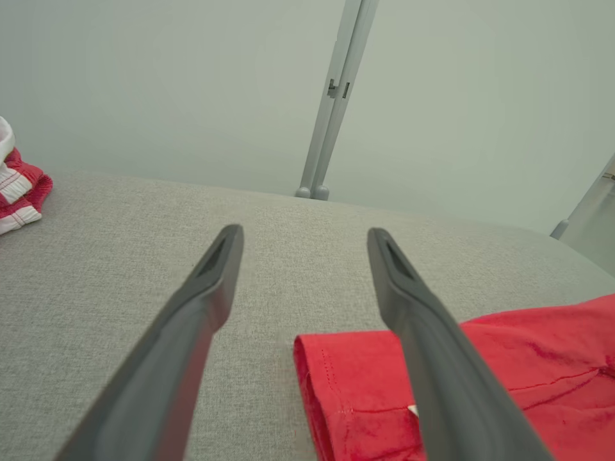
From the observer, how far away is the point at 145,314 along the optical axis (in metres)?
0.221

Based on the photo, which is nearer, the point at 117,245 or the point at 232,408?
the point at 232,408

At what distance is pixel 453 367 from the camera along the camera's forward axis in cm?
6.4

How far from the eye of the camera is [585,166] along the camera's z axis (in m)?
0.970

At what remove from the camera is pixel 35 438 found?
0.491 ft

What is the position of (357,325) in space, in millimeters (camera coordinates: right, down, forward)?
(42, 78, 262)

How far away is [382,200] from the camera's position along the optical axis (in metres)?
0.873

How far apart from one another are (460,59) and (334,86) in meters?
0.299

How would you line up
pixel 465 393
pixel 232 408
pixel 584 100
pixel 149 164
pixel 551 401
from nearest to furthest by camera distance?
pixel 465 393
pixel 232 408
pixel 551 401
pixel 149 164
pixel 584 100

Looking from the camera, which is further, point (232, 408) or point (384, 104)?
point (384, 104)

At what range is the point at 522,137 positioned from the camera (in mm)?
856

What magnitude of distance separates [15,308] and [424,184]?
0.871 metres

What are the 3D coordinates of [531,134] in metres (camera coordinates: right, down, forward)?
(0.617, -0.265, 0.855)

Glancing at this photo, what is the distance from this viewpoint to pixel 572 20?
2.283 ft

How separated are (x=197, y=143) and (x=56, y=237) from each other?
441mm

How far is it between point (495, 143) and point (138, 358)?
38.98 inches

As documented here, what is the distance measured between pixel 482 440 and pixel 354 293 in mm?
240

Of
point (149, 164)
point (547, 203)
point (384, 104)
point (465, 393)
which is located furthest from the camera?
point (547, 203)

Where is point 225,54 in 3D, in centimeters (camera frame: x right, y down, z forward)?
(-15.5, -33.7, 57.2)

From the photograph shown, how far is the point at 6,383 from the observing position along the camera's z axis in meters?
0.164

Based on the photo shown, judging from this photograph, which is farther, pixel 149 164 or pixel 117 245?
pixel 149 164

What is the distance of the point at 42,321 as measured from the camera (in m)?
0.197

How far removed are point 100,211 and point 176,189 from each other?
0.325 ft
